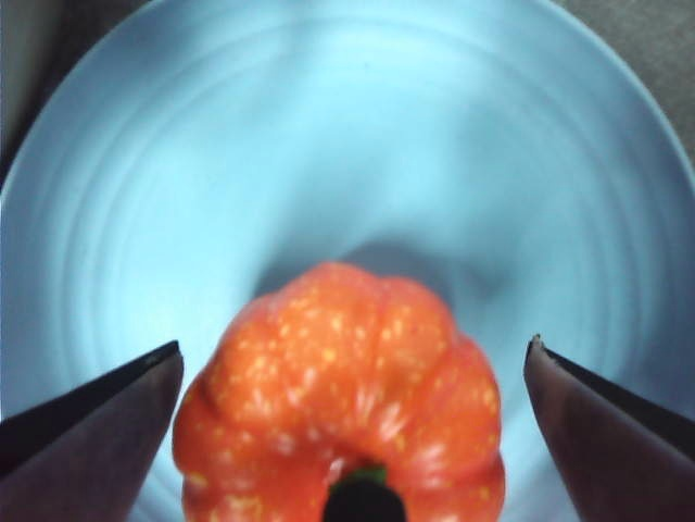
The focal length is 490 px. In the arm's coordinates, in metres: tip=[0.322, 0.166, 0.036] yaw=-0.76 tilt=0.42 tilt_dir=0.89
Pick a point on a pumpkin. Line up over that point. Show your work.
Pumpkin: at (342, 392)
Where the gripper would land: (355, 354)
Error right in the image ≈ -0.002 m
Error up in the image ≈ -0.003 m
Image right, in the arm's axes = (cos(yaw), sin(yaw)) = (cos(-0.76), sin(-0.76)) = (0.725, -0.689)
Image up, in the arm's axes = (-sin(yaw), cos(yaw)) = (0.689, 0.725)
Move = error right × image right + error up × image up = -0.002 × (0.725, -0.689) + (-0.003) × (0.689, 0.725) = (-0.004, -0.001) m
Target = tip + move = (0.322, 0.166) + (-0.004, -0.001) = (0.318, 0.165) m
Distance to move = √((-0.004)² + (-0.001)²) = 0.004 m
Lined up already (within 0.02 m)? 0.004 < 0.02, so yes
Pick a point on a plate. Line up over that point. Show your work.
Plate: at (325, 131)
Where the gripper would land: (355, 354)
Error right in the image ≈ -0.012 m
Error up in the image ≈ 0.067 m
Image right, in the arm's axes = (cos(yaw), sin(yaw)) = (cos(-0.76), sin(-0.76)) = (0.725, -0.689)
Image up, in the arm's axes = (-sin(yaw), cos(yaw)) = (0.689, 0.725)
Move = error right × image right + error up × image up = -0.012 × (0.725, -0.689) + 0.067 × (0.689, 0.725) = (0.037, 0.057) m
Target = tip + move = (0.322, 0.166) + (0.037, 0.057) = (0.359, 0.223) m
Distance to move = √(0.037² + 0.057²) = 0.068 m
Lined up already (within 0.02 m)? 0.068 ≥ 0.02, so no
